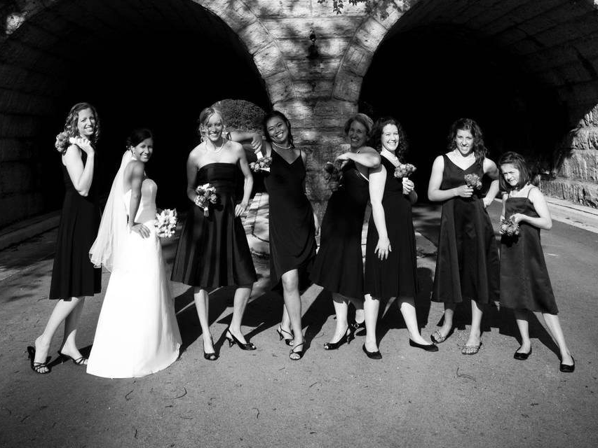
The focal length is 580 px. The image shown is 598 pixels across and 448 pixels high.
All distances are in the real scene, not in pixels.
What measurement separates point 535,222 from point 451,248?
660mm

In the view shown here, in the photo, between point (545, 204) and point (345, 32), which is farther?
point (345, 32)

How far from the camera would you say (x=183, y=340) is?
4.83 metres

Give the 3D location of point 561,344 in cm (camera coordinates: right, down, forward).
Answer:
(188, 87, 418)

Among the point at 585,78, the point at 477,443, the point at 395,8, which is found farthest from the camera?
the point at 585,78

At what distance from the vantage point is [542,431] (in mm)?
3316

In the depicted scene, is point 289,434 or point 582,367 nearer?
point 289,434

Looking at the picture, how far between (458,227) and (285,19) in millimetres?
4816

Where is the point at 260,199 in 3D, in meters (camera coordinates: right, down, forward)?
(-0.89, -0.56, 13.36)

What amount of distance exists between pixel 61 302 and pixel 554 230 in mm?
7858

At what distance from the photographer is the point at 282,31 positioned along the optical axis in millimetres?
8211

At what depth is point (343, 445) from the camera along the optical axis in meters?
3.20

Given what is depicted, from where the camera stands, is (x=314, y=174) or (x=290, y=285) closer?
(x=290, y=285)

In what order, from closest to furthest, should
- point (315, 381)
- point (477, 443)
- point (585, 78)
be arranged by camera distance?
1. point (477, 443)
2. point (315, 381)
3. point (585, 78)

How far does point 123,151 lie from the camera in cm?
1471

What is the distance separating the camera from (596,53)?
9.62 metres

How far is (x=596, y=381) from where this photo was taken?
3.94 meters

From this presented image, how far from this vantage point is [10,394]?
386 centimetres

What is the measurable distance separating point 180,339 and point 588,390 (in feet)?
9.57

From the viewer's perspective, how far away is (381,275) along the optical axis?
4456 millimetres

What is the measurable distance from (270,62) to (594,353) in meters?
5.71

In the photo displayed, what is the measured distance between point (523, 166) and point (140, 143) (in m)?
2.88

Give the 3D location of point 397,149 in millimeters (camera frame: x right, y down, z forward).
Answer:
(788, -595, 4635)
